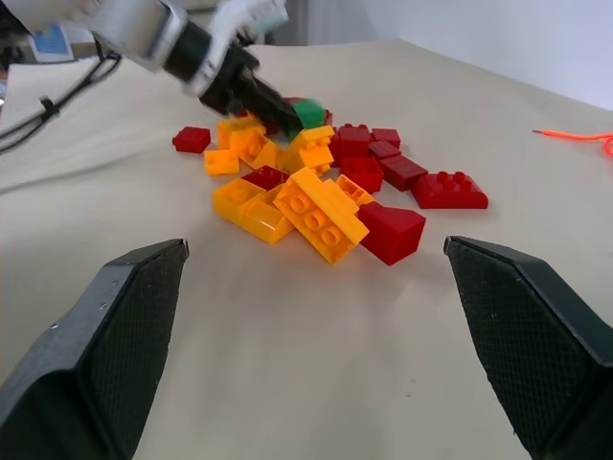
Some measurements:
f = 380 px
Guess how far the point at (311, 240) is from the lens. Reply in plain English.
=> Maybe 26.1 centimetres.
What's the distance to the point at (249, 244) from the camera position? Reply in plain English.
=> Depth: 27.2 centimetres.
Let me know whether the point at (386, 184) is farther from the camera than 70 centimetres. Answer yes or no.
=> No
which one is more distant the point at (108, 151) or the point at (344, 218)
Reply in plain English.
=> The point at (108, 151) is the farther one.
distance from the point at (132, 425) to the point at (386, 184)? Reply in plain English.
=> They're about 31.1 centimetres apart.
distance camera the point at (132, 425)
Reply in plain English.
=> That's 6.8 centimetres.
